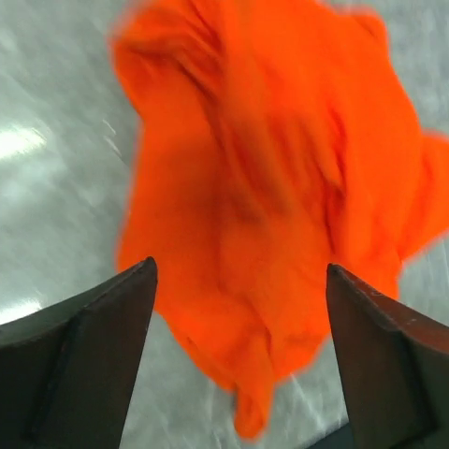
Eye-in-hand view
(1) How close are the fingertips to the orange cloth at (288, 161), distance-wise, in cm?
Solution: 12.3 cm
